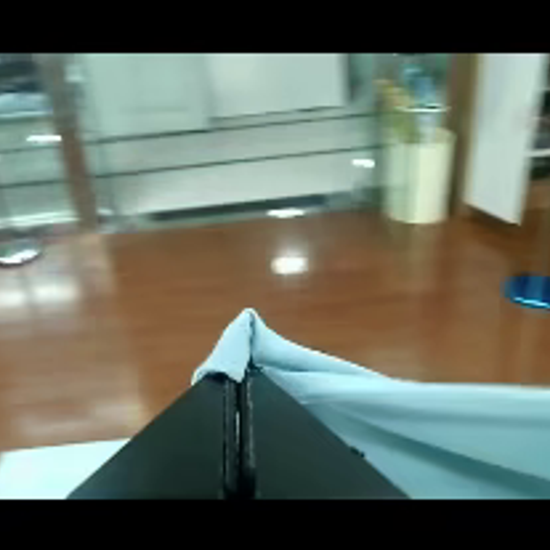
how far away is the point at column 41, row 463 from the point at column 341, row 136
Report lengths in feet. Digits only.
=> 3.3
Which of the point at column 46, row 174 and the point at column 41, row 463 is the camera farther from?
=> point at column 46, row 174
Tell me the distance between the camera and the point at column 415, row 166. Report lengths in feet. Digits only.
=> 4.7
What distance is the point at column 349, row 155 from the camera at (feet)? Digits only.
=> 5.0
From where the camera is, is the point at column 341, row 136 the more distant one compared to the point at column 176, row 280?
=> yes
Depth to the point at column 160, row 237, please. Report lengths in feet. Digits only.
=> 4.9
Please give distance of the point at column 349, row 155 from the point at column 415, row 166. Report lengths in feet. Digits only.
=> 0.6
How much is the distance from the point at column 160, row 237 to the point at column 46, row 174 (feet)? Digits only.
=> 1.0
